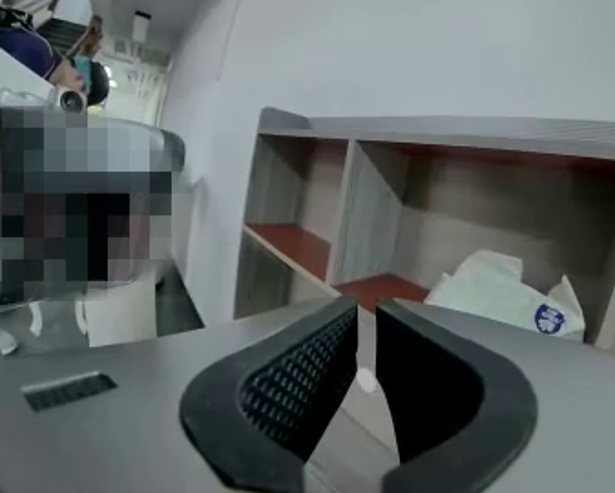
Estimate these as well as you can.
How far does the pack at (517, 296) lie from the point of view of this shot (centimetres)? 20.9
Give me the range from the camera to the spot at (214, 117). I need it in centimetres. 126.7
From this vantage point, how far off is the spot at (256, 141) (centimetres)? 57.7
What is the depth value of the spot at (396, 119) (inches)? 16.7
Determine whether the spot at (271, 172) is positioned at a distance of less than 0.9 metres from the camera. yes
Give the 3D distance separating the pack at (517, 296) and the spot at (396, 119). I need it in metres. 0.349
